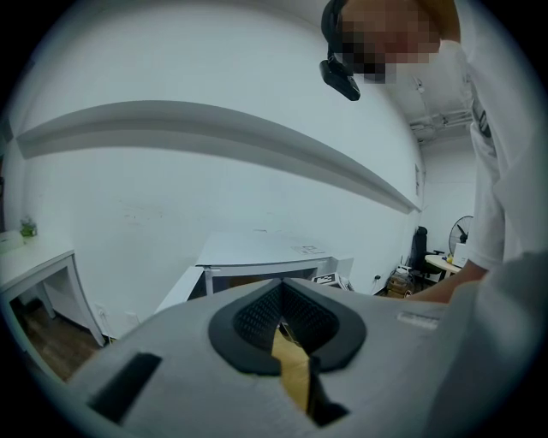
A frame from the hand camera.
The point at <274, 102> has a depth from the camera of 497 millimeters.
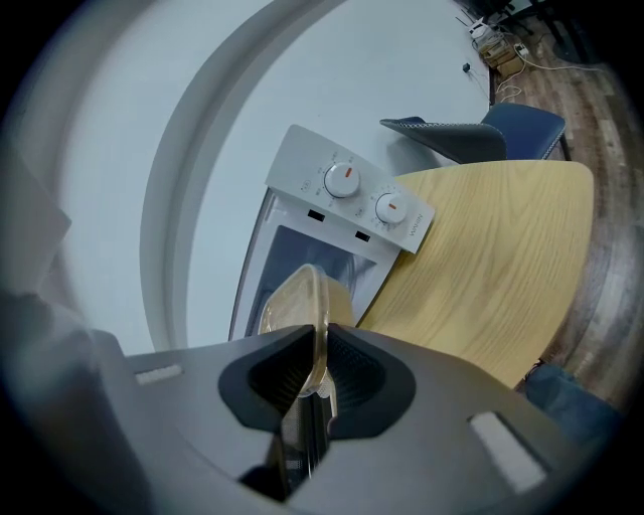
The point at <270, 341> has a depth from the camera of 78 millimeters.
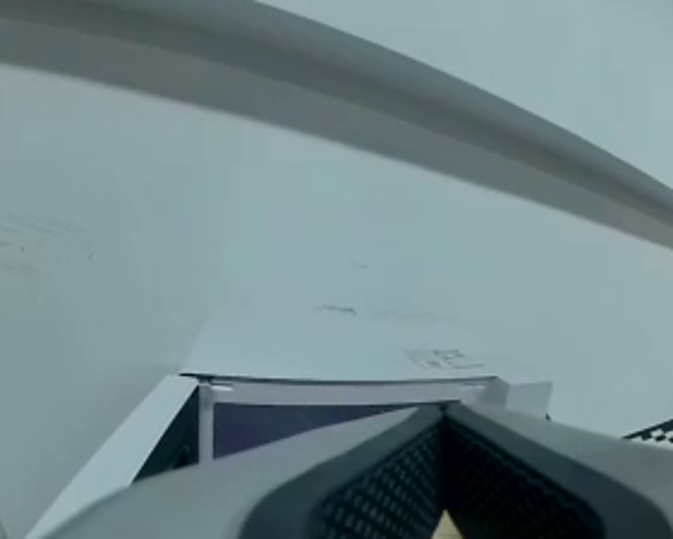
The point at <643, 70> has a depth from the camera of 777 millimeters.
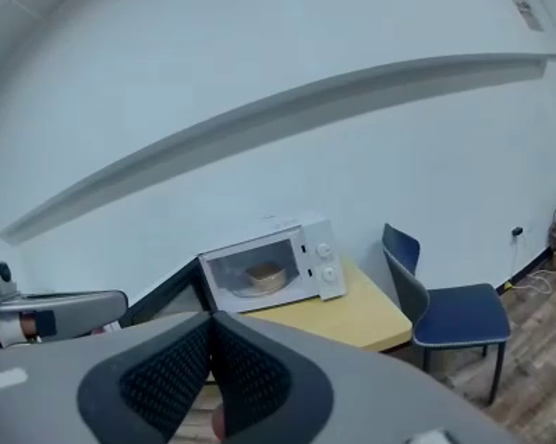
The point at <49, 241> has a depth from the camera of 1028 millimeters.
